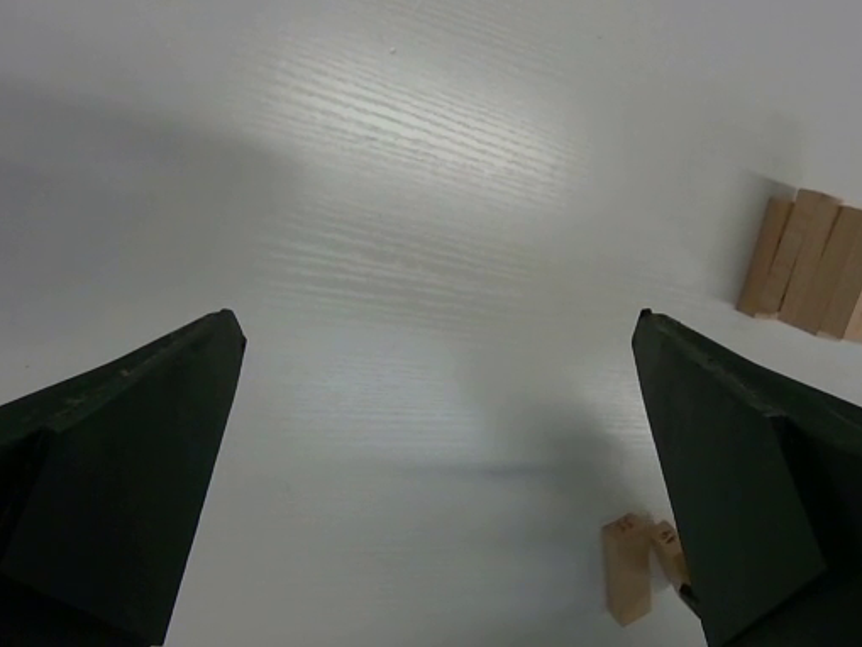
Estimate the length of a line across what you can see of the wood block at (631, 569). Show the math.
True size ≈ 2.8 cm
Edges: (606, 570), (650, 569)
Size in the image = sqrt((650 - 606)^2 + (570 - 569)^2) = 44 px
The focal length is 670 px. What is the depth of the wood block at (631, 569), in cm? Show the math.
Depth = focal length * true size / size in the image = 670 * 2.8 / 44 = 42.6 cm
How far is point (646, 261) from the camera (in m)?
0.37
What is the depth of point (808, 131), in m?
0.40
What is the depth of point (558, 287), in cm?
35.1
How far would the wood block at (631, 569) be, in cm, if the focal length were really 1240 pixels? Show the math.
Depth = focal length * true size / size in the image = 1240 * 2.8 / 44 = 78.9 cm
